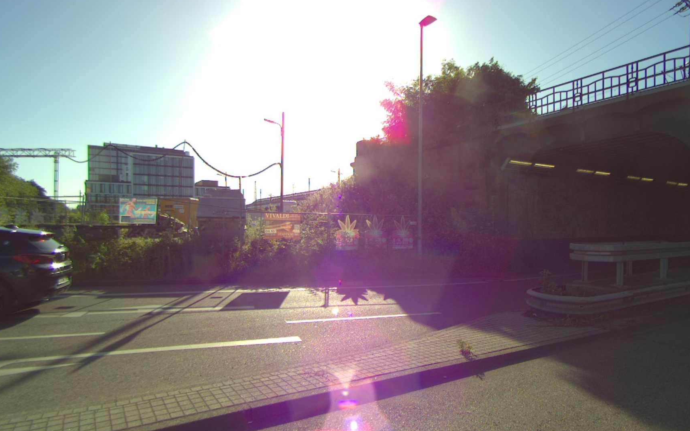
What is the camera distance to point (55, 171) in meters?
26.2

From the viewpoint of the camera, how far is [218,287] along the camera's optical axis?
9.83 metres

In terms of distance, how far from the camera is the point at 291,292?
9315 mm

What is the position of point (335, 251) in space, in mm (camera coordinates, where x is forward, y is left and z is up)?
(13800, 334, -1223)

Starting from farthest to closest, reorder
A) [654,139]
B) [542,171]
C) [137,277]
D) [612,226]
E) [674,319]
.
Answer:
[612,226], [542,171], [654,139], [137,277], [674,319]

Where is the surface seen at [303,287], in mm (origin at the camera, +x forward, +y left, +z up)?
(10227, 1074, -1801)

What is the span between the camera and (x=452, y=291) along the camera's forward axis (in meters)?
10.1

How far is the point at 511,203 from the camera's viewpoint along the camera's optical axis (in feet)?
54.3

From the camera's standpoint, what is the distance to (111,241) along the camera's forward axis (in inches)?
477

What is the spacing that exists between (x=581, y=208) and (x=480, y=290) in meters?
12.3

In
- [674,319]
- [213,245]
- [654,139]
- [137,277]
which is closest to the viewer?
[674,319]

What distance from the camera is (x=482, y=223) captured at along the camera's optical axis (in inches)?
621

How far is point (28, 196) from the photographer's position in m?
15.2

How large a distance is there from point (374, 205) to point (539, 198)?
289 inches

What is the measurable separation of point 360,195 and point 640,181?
52.6ft

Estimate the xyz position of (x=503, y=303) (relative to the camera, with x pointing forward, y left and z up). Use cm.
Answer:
(856, -342, -183)

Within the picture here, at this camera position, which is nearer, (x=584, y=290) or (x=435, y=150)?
(x=584, y=290)

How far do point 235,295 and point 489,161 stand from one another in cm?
1183

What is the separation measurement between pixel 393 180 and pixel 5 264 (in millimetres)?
14998

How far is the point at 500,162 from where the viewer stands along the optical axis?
51.8 ft

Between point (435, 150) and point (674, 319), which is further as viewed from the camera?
point (435, 150)

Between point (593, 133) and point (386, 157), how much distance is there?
10234mm

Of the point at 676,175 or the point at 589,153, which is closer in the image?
the point at 589,153
